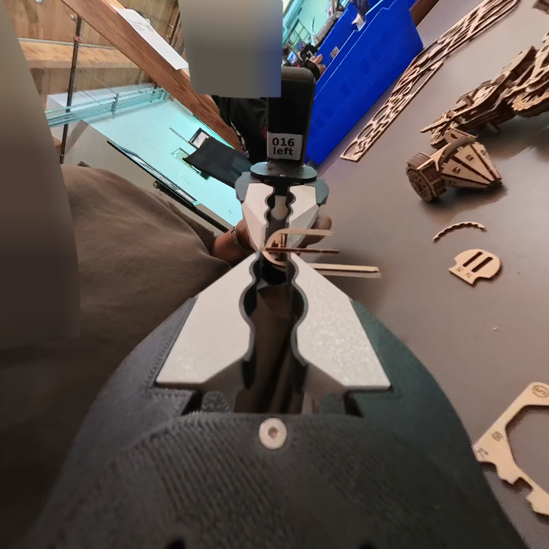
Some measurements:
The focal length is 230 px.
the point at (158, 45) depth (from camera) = 1.5 m
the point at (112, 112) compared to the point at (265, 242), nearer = the point at (265, 242)
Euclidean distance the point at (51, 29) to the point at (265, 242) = 4.8 m
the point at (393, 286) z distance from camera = 0.2 m
